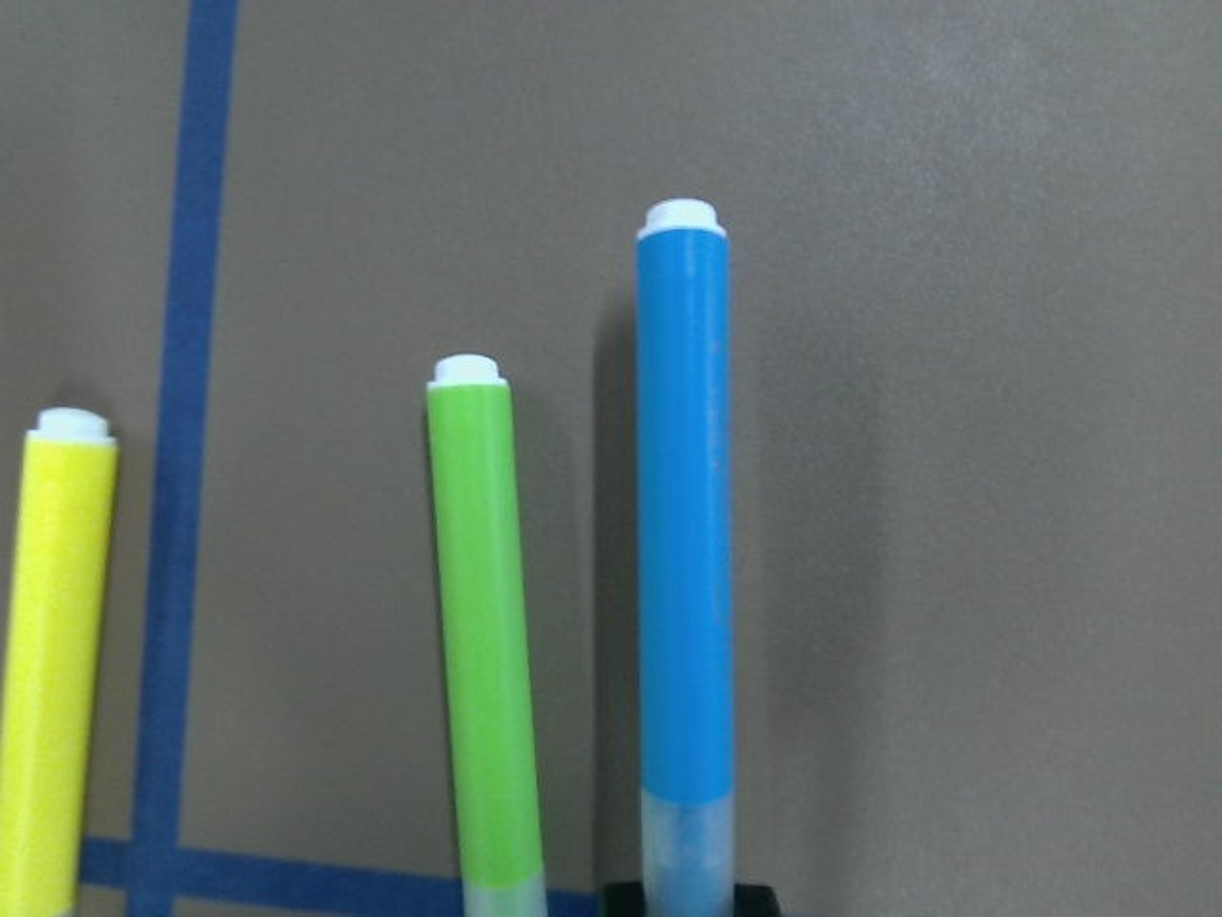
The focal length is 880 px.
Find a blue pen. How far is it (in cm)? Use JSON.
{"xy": [680, 243], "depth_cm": 14.0}
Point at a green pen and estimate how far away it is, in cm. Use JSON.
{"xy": [468, 392], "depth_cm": 16.3}
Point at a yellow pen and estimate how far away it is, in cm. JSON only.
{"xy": [69, 467], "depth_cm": 16.7}
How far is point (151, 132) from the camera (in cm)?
18.1
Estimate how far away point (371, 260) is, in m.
0.18
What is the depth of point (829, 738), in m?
0.17
